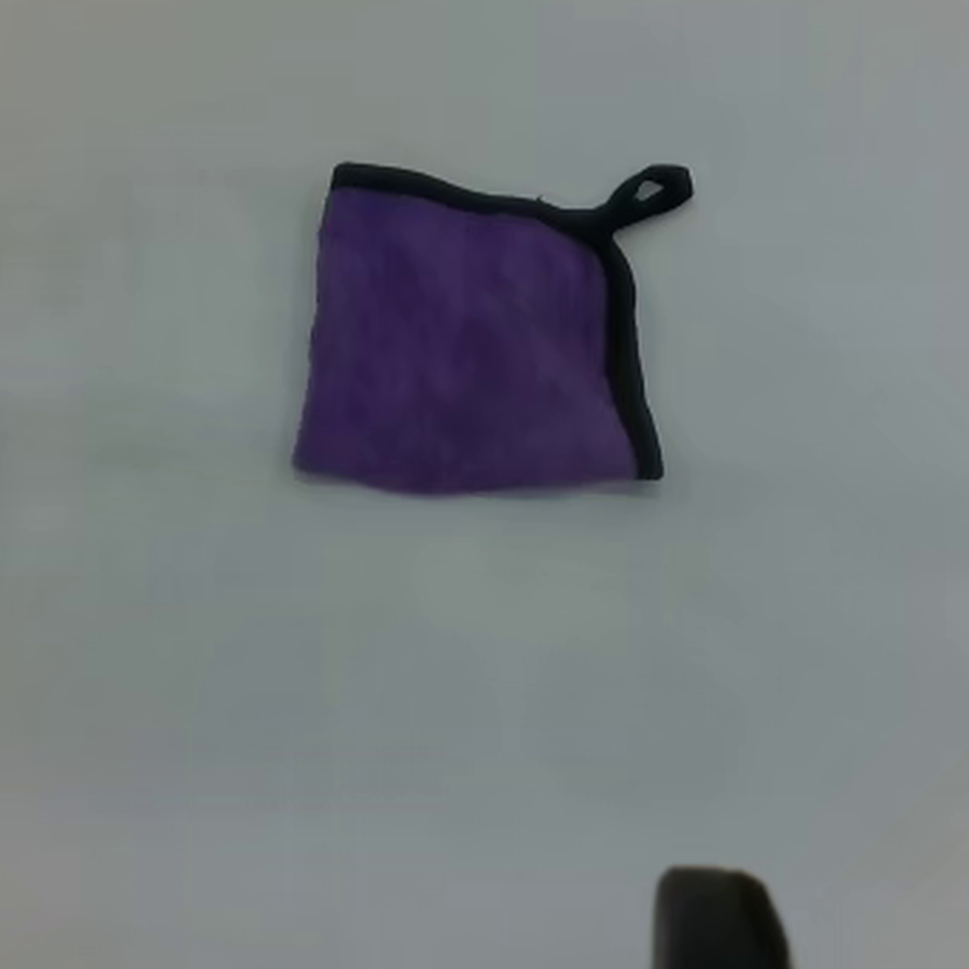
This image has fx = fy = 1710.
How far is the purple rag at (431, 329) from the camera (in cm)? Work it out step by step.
Real size ≈ 10.6 cm
Edge pixels: (316, 328), (635, 331)
Size in the image = √((635 − 316)² + (331 − 328)²) = 319 px
Depth = focal length × real size ÷ size in the image = 1710 × 10.6 ÷ 319 = 56.8 cm
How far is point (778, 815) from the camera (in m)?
0.49
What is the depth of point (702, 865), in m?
0.48
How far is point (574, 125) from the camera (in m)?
0.62
